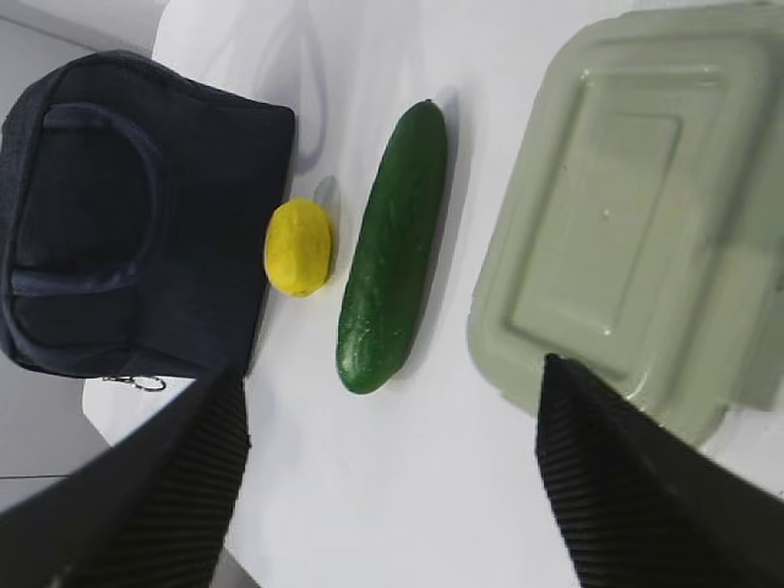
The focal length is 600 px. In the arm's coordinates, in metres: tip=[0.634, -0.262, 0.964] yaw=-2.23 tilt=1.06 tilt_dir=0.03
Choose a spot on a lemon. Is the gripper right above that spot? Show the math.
Lemon: pixel (298, 248)
Where the gripper would land: (703, 424)
Error right in the image: about -0.234 m
Error up in the image: about 0.130 m
Image right, in the arm's axes = (cos(yaw), sin(yaw)) = (cos(-2.23), sin(-2.23)) = (-0.612, -0.790)
Image up, in the arm's axes = (-sin(yaw), cos(yaw)) = (0.790, -0.612)
Move = error right * image right + error up * image up = -0.234 * (-0.612, -0.790) + 0.130 * (0.790, -0.612) = (0.246, 0.105) m
Goal = tip + move = (0.634, -0.262) + (0.246, 0.105) = (0.880, -0.157) m
Distance to move = sqrt(0.246^2 + 0.105^2) = 0.267 m
Lined up (within 0.02 m)? 0.267 >= 0.02, so no
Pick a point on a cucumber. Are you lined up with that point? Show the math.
Cucumber: pixel (385, 288)
Where the gripper would land: (703, 424)
Error right in the image: about -0.146 m
Error up in the image: about 0.081 m
Image right, in the arm's axes = (cos(yaw), sin(yaw)) = (cos(-2.23), sin(-2.23)) = (-0.612, -0.790)
Image up, in the arm's axes = (-sin(yaw), cos(yaw)) = (0.790, -0.612)
Move = error right * image right + error up * image up = -0.146 * (-0.612, -0.790) + 0.081 * (0.790, -0.612) = (0.153, 0.066) m
Goal = tip + move = (0.634, -0.262) + (0.153, 0.066) = (0.787, -0.196) m
Distance to move = sqrt(0.153^2 + 0.066^2) = 0.167 m
Lined up (within 0.02 m)? 0.167 >= 0.02, so no
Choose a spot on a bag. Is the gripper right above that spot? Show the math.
Bag: pixel (142, 174)
Where the gripper would land: (703, 424)
Error right in the image: about -0.285 m
Error up in the image: about 0.173 m
Image right, in the arm's axes = (cos(yaw), sin(yaw)) = (cos(-2.23), sin(-2.23)) = (-0.612, -0.790)
Image up, in the arm's axes = (-sin(yaw), cos(yaw)) = (0.790, -0.612)
Move = error right * image right + error up * image up = -0.285 * (-0.612, -0.790) + 0.173 * (0.790, -0.612) = (0.311, 0.119) m
Goal = tip + move = (0.634, -0.262) + (0.311, 0.119) = (0.945, -0.143) m
Distance to move = sqrt(0.311^2 + 0.119^2) = 0.333 m
Lined up (within 0.02 m)? 0.333 >= 0.02, so no
